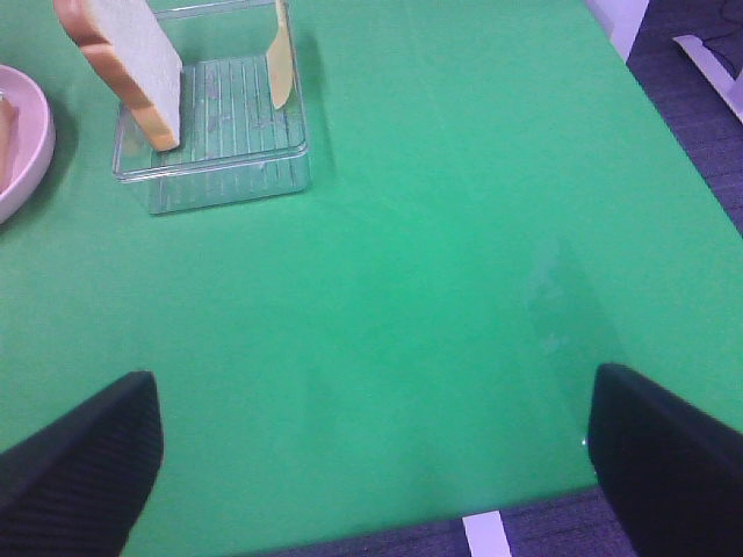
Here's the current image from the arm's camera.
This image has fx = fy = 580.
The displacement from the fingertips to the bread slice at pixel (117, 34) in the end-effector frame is 16 centimeters left, 7 centimeters up and 32 centimeters forward.
